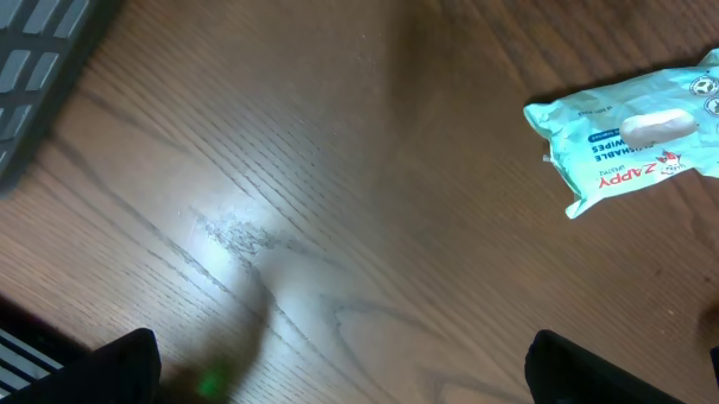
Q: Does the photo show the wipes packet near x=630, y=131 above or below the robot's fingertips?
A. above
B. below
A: A
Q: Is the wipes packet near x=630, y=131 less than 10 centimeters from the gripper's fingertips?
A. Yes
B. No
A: B
